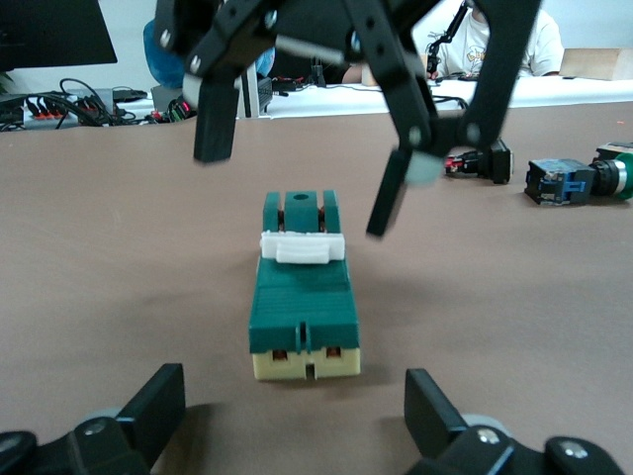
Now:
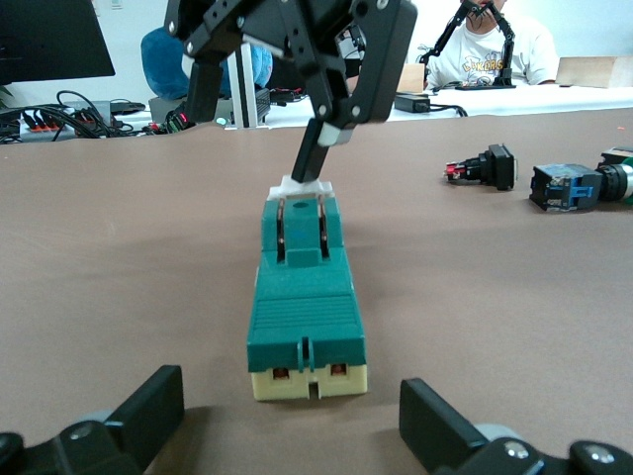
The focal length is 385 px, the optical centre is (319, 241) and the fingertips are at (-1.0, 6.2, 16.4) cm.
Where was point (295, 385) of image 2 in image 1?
[293, 366]
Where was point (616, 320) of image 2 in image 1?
[597, 309]
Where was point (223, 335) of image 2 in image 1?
[226, 321]
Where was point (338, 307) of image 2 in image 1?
[335, 294]
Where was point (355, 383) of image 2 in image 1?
[349, 365]
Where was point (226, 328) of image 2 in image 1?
[228, 314]
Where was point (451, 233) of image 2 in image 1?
[446, 225]
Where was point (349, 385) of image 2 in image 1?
[343, 367]
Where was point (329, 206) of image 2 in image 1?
[328, 198]
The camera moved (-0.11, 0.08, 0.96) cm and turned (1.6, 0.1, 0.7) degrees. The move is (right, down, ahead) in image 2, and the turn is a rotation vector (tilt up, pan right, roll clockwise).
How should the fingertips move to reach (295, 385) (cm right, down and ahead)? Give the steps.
Match in image 1: (293, 366)
Lens distortion: small
With the camera's turn undone = (293, 366) rotated by (-1.6, -0.1, -0.7) degrees = (294, 378)
Shift in y = 378 − 385 = -7 px, too small to triangulate
Depth ≈ 14.3 cm
Right of the camera = (x − centre x) × depth ÷ focal length = (295 − 319) × 14.3 ÷ 385 = -0.9 cm
Down from the camera = (y − centre y) × depth ÷ focal length = (385 − 241) × 14.3 ÷ 385 = 5.3 cm
From the fingertips = (right, down, depth) − fingertips = (-0.9, 5.3, 14.3) − (-1.0, 6.2, 16.4) = (0.1, -0.9, -2.1) cm
Between the fingers? maybe
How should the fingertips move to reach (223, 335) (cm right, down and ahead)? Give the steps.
Match in image 1: (226, 321)
Lens distortion: small
With the camera's turn undone = (226, 321) rotated by (-1.6, -0.1, -0.7) degrees = (226, 333)
Shift in x = 226 − 223 = 3 px, too small to triangulate
Depth ≈ 18.3 cm
Right of the camera = (x − centre x) × depth ÷ focal length = (223 − 319) × 18.3 ÷ 385 = -4.6 cm
Down from the camera = (y − centre y) × depth ÷ focal length = (335 − 241) × 18.3 ÷ 385 = 4.5 cm
From the fingertips = (right, down, depth) − fingertips = (-4.6, 4.5, 18.3) − (-1.0, 6.2, 16.4) = (-3.6, -1.7, 1.9) cm
Between the fingers? no
